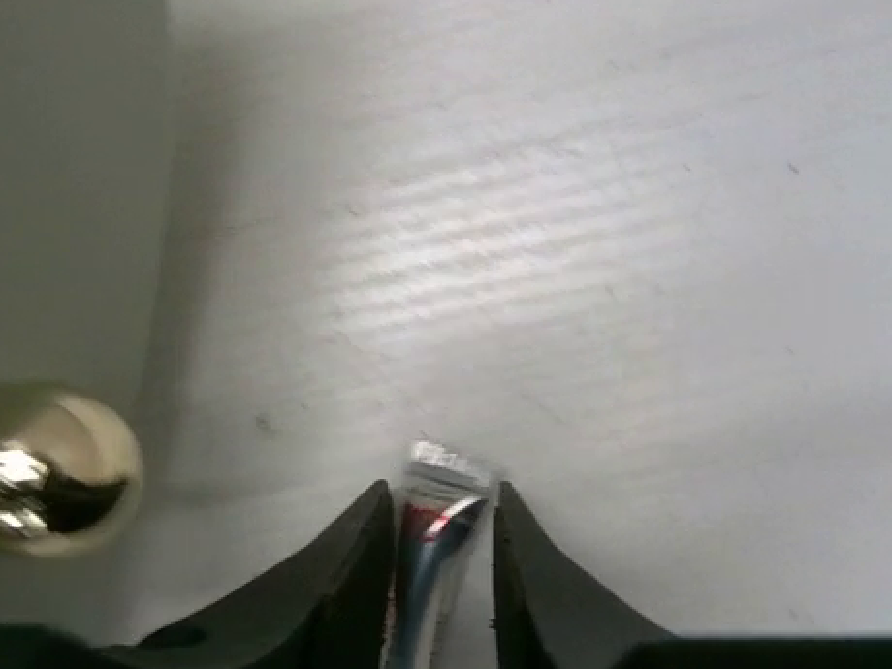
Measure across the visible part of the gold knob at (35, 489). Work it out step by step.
Actual span ≈ 2.1 cm
Edge pixels: (20, 552), (61, 389)
Span in pixels = √((61 - 20)² + (552 - 389)²) = 168 px
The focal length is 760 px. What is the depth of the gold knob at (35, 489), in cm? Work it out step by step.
Depth = focal length · actual span / span in pixels = 760 · 2.1 / 168 = 9.5 cm
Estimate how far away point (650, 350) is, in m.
0.150
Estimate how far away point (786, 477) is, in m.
0.148
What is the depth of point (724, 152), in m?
0.151
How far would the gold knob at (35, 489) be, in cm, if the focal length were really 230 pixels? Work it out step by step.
Depth = focal length · actual span / span in pixels = 230 · 2.1 / 168 = 2.9 cm
